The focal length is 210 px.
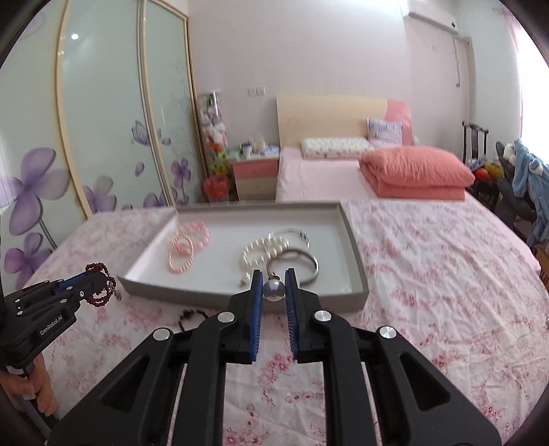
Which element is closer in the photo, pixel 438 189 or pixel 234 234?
pixel 234 234

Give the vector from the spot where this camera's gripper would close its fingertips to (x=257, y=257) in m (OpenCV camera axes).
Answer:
(-0.025, 0.013, 0.169)

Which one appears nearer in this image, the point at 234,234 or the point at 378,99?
the point at 234,234

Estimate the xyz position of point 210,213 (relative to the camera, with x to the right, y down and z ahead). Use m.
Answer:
(-0.122, -0.018, 0.395)

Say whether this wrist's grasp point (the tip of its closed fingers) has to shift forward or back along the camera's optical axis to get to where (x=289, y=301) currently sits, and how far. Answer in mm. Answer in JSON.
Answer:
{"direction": "back", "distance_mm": 42}

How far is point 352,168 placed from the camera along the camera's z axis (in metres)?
1.469

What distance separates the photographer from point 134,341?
0.179 metres

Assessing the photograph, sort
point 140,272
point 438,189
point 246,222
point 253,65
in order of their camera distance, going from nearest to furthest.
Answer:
point 140,272, point 246,222, point 438,189, point 253,65

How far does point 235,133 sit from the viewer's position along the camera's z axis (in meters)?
2.100

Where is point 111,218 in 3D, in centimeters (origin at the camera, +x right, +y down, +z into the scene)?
(-47.0, -1.2, 47.8)

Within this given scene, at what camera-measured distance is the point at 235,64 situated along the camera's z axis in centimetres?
170.0

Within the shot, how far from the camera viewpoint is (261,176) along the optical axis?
195.9 centimetres

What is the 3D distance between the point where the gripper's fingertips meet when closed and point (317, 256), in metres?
0.171

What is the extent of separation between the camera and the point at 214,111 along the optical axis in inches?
71.07

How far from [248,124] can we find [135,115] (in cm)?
121.6

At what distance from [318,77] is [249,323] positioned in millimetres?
2283

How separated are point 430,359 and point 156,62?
208.9cm

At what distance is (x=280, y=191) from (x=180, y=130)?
1.215 m

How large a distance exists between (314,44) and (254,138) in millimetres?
1238

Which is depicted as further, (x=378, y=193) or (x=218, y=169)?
(x=218, y=169)

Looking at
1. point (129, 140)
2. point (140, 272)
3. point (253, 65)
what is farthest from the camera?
point (253, 65)

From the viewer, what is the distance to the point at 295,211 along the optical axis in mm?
373

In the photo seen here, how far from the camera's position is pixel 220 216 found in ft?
1.282

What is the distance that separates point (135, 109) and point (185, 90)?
83.9 centimetres

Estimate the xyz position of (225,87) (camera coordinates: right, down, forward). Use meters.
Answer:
(-0.501, -1.407, 1.836)

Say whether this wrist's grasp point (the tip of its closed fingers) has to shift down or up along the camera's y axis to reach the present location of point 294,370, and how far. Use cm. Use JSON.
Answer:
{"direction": "down", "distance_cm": 9.8}

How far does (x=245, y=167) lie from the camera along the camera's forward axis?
1.934m
